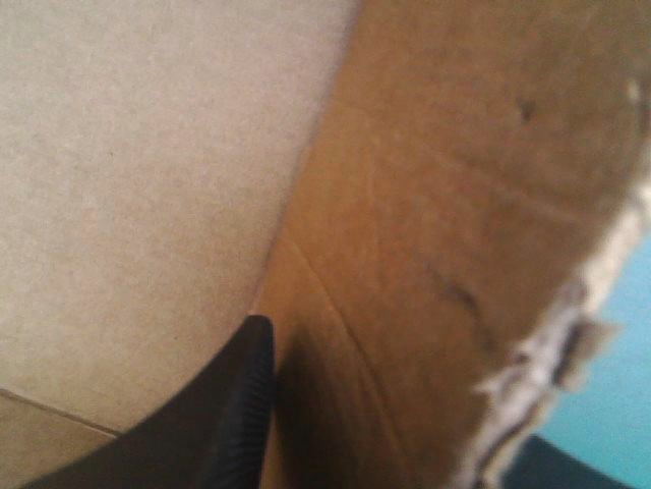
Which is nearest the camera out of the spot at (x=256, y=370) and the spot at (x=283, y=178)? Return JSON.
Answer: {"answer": "spot at (x=256, y=370)"}
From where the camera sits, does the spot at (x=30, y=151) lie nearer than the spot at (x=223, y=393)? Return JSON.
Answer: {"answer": false}
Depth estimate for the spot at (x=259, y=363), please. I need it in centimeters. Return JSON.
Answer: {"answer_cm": 9.9}
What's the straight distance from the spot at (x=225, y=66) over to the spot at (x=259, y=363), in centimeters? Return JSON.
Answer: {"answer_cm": 9.1}
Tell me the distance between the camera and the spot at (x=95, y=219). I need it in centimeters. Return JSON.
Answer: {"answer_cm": 16.2}
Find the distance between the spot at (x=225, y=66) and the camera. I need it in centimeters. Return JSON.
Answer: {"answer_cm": 15.0}
